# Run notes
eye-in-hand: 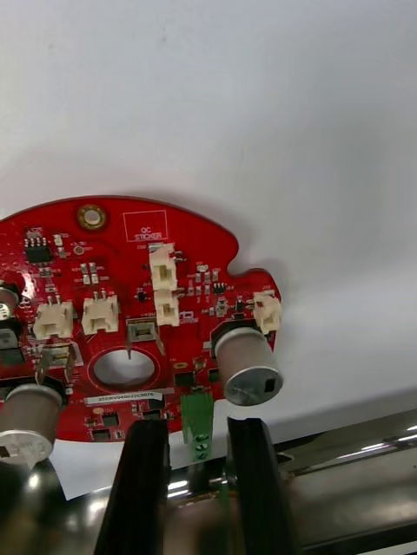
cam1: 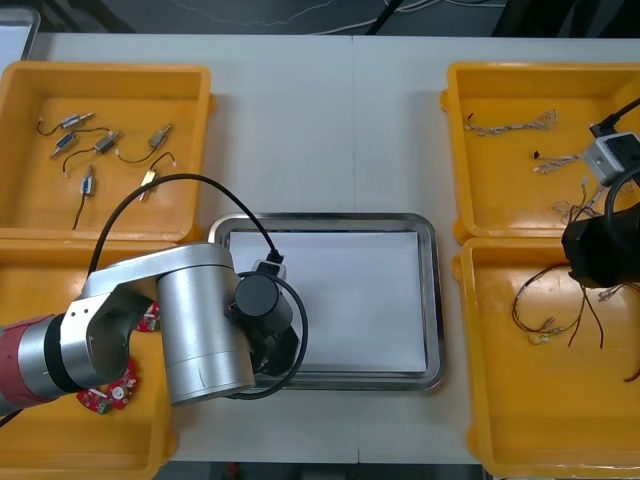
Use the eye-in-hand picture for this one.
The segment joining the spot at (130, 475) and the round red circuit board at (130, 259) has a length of 5.2 cm.
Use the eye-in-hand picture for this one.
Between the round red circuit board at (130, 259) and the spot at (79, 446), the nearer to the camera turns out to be the round red circuit board at (130, 259).
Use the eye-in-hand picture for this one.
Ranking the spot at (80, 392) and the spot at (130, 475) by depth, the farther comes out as the spot at (80, 392).
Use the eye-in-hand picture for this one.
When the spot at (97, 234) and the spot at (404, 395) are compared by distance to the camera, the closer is the spot at (97, 234).
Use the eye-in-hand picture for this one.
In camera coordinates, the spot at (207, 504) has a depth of 12.4 cm.
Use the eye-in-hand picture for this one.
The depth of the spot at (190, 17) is 7.4 cm.
